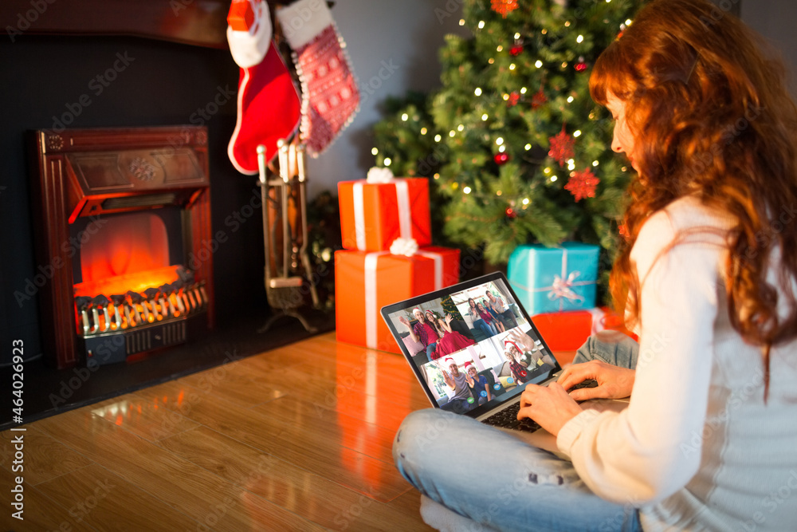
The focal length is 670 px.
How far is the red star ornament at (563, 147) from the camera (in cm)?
273.8
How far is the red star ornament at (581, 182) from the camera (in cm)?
271.1
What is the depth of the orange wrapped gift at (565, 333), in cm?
278.3
